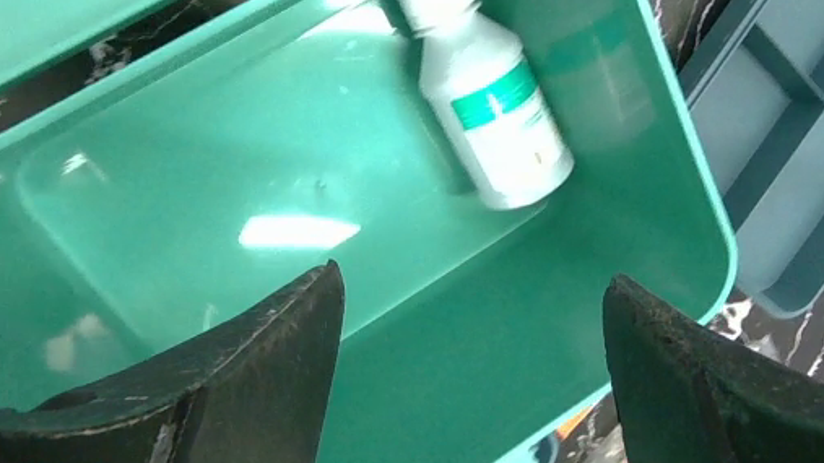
1. How far off is the white bottle at <480, 88> from whoever took this picture?
(A) 0.250m
(B) 0.444m
(A) 0.250m
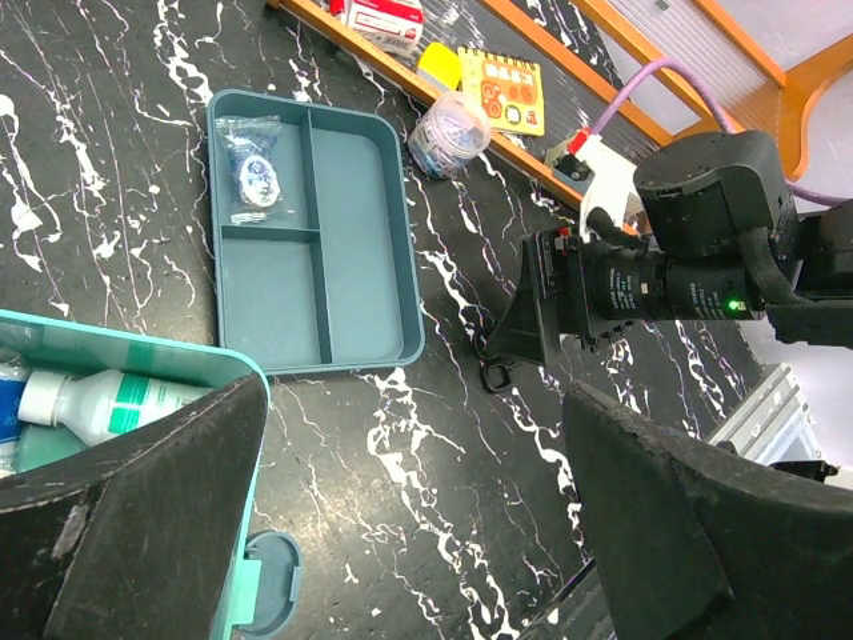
2. How far off is the lid at <43, 390> from whoever took this picture?
(A) 0.484m
(B) 0.284m
(B) 0.284m
